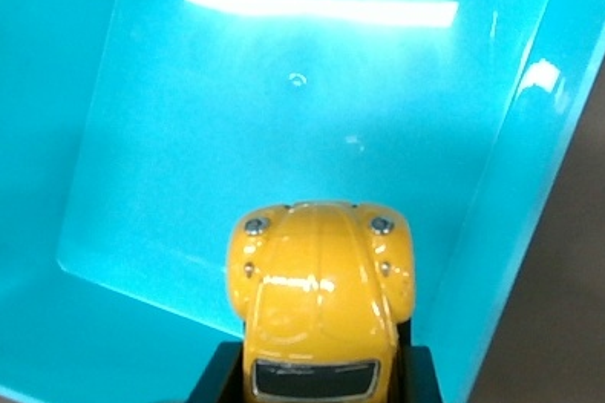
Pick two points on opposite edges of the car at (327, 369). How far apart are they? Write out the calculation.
Real size ≈ 3.9 cm
Opposite edges: (242, 369), (405, 369)
Size in pixels = 405 - 242 = 163 px
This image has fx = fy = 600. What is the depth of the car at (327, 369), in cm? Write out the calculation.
Depth = focal length * real size / size in pixels = 600 * 3.9 / 163 = 14.4 cm
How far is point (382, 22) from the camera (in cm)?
31.1
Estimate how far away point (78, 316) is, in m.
0.318
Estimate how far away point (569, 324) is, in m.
0.325
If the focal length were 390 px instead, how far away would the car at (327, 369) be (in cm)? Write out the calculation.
Depth = focal length * real size / size in pixels = 390 * 3.9 / 163 = 9.3 cm
